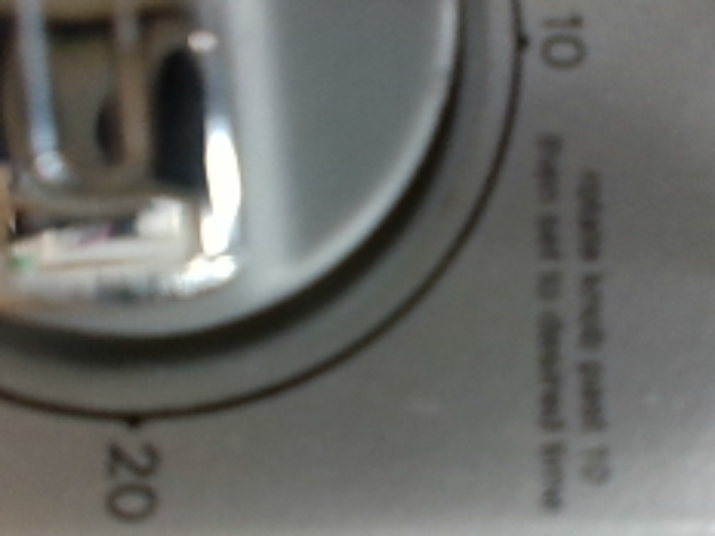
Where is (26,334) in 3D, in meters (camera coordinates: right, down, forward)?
(-0.018, 0.004, 0.052)

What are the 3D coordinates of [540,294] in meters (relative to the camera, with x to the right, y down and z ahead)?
(0.011, 0.002, 0.055)

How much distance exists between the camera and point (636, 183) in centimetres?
5.6

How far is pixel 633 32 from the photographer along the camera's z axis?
0.187 ft

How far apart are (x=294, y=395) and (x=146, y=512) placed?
1.0 centimetres

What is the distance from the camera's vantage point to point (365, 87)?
5.0cm

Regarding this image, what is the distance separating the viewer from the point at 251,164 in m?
0.049

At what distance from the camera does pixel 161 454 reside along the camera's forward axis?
0.171ft

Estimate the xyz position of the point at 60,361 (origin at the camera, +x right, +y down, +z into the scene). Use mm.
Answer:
(-16, 5, 52)

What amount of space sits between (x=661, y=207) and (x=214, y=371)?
0.028 metres

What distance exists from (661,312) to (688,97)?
0.043 ft

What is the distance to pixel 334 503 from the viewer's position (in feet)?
0.172

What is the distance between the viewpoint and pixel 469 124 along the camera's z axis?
56 millimetres

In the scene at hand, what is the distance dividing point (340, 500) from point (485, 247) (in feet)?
0.055

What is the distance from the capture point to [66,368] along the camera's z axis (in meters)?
0.052

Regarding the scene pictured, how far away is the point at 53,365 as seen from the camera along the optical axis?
5.2 cm
